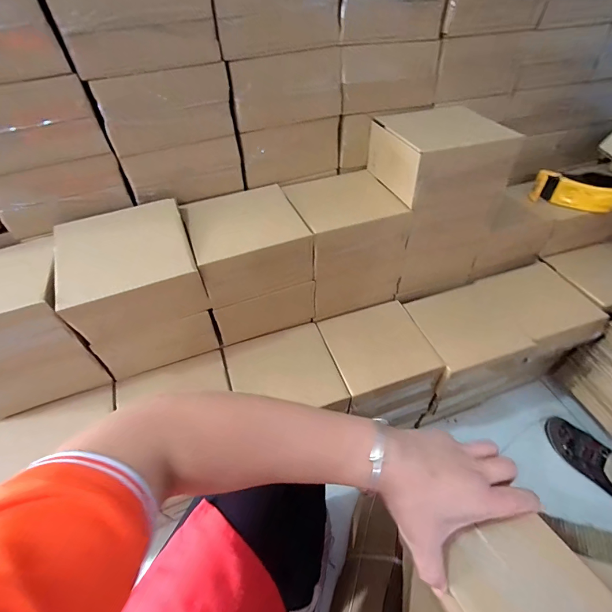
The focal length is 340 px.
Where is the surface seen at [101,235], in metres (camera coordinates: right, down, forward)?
(-0.337, -0.116, 0.558)

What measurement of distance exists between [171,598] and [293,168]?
27.10 inches

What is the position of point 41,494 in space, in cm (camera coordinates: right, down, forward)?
(-14.2, 10.2, 18.2)

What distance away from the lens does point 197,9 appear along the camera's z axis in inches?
18.57

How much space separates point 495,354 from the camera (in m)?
0.66

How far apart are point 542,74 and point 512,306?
1.638ft

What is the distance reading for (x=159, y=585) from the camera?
1.154 feet

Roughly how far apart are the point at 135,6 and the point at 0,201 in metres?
0.36

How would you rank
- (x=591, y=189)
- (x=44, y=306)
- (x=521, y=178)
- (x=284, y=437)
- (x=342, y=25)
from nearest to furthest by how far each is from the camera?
1. (x=284, y=437)
2. (x=44, y=306)
3. (x=342, y=25)
4. (x=591, y=189)
5. (x=521, y=178)

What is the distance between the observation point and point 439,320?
0.74 meters

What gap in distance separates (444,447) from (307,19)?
25.22 inches

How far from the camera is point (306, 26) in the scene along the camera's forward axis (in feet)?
1.78

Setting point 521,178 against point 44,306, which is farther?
point 521,178

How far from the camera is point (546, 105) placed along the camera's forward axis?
2.567 ft

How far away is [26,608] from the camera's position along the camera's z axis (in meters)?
0.14

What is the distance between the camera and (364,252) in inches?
25.39

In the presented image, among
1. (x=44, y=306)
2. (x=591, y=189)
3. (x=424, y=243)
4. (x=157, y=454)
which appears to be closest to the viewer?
(x=157, y=454)

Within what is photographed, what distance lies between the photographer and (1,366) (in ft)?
1.72

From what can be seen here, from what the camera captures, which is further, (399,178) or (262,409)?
(399,178)

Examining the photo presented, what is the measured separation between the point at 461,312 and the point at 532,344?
14.6 cm

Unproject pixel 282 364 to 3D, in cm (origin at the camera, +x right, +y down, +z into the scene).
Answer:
(-4.8, 11.6, 67.4)

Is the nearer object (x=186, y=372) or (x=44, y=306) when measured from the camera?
(x=44, y=306)

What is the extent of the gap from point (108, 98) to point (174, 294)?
30.1 cm
